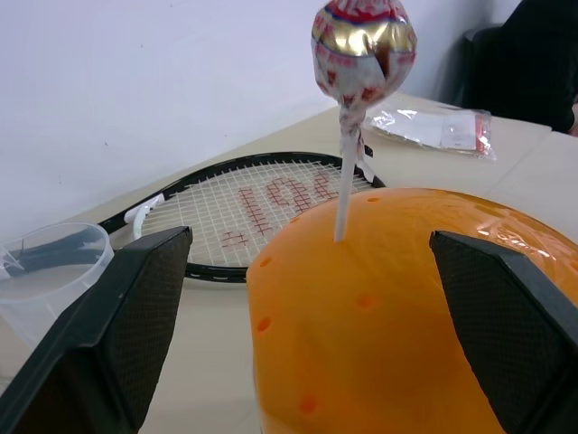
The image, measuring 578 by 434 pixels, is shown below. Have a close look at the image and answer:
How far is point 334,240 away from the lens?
137 mm

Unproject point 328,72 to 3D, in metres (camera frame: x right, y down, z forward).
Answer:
(0.012, -0.043, 0.106)

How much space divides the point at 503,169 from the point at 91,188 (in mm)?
597

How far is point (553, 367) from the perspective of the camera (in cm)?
6.0

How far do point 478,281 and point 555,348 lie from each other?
2.2 cm

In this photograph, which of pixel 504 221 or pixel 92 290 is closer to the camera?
pixel 92 290

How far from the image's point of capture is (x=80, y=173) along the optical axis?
17.43 inches

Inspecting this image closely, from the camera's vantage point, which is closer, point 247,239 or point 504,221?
point 504,221

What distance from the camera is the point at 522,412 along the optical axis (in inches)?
2.62

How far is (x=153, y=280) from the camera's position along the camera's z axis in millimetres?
73

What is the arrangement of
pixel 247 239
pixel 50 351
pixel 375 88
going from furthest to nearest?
pixel 247 239 → pixel 375 88 → pixel 50 351

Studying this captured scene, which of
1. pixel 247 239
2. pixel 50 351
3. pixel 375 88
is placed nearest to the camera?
pixel 50 351

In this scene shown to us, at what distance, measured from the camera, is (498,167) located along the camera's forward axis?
551 mm

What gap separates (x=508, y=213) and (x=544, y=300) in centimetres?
8.5

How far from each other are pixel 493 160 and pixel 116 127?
561 mm

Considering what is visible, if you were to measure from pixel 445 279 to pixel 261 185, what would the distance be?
0.418 meters

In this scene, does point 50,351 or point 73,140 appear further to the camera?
point 73,140

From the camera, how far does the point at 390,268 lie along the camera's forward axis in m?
0.117

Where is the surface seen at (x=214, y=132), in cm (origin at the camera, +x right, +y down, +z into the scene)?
(-11.7, -13.4, 55.5)

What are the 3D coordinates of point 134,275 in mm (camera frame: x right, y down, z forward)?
(-30, 11, 68)

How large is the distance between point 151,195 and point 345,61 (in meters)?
0.425

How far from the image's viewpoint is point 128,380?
6.4 centimetres

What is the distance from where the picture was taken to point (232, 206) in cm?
45.5
